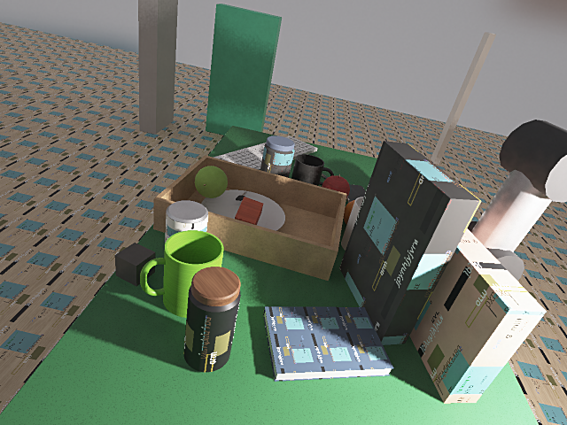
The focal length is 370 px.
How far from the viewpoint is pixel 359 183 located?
118.6 centimetres

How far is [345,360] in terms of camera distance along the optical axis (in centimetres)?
56.6

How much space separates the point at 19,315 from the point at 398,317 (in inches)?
51.12

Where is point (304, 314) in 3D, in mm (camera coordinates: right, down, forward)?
(35, 174, 631)

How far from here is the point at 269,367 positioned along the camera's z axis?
1.812 feet

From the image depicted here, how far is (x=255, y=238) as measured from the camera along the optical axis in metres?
0.737

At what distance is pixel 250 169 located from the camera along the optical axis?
948 mm

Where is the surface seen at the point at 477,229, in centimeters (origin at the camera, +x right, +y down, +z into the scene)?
(34.9, 3.1, 66.6)

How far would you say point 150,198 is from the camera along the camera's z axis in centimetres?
205.4

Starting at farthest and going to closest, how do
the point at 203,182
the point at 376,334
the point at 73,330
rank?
1. the point at 203,182
2. the point at 376,334
3. the point at 73,330

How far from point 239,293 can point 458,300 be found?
0.321m

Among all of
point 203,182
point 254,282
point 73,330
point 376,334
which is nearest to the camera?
point 73,330

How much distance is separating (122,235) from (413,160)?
1519 mm

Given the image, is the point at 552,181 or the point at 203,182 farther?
the point at 203,182

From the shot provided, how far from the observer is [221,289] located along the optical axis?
1.534ft

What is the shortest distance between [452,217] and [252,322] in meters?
0.351

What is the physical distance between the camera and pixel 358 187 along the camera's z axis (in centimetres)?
114.2

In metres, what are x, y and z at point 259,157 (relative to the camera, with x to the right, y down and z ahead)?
(-0.077, -0.175, 1.173)

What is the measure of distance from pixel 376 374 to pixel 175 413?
0.984 ft

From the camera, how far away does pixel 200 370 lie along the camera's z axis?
51.8 centimetres

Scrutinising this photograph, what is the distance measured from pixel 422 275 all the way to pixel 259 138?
93.3cm
